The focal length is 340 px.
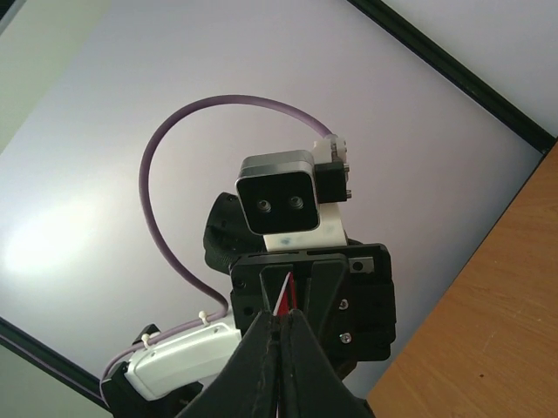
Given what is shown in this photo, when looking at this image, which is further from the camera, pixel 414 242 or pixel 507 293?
pixel 414 242

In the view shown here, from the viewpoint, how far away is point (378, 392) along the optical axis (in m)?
0.684

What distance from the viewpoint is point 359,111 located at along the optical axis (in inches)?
29.82

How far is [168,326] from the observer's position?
0.741 metres

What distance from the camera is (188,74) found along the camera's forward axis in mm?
725

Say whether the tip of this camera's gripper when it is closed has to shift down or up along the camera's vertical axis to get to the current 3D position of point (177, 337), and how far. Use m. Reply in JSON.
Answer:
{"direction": "down", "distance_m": 0.113}

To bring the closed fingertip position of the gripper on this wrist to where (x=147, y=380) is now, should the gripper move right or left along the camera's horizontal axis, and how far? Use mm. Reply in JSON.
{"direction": "left", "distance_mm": 149}

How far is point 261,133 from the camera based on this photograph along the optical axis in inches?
29.10

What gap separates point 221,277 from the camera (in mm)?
743

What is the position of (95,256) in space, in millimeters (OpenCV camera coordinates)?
(-392, 105, 724)

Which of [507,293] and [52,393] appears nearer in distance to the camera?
[507,293]

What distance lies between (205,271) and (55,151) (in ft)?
1.327

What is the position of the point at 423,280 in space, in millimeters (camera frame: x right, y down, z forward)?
(333, 170, 782)

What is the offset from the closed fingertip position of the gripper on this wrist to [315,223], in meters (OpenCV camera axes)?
(0.019, -0.023, 0.100)

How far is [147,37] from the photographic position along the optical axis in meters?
0.715

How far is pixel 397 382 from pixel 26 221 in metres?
0.825

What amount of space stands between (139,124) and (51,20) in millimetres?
290

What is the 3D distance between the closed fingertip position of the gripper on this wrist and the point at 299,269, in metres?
0.102

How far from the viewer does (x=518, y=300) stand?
540 millimetres

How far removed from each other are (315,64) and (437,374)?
2.153ft

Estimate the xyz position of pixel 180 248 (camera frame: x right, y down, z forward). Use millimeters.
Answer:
(-214, 90, 739)

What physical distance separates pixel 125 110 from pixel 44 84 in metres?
0.181

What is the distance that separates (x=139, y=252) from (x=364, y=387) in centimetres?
59.1

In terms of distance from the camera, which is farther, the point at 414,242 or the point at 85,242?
the point at 414,242

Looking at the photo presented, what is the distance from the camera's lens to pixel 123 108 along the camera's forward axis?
716 mm
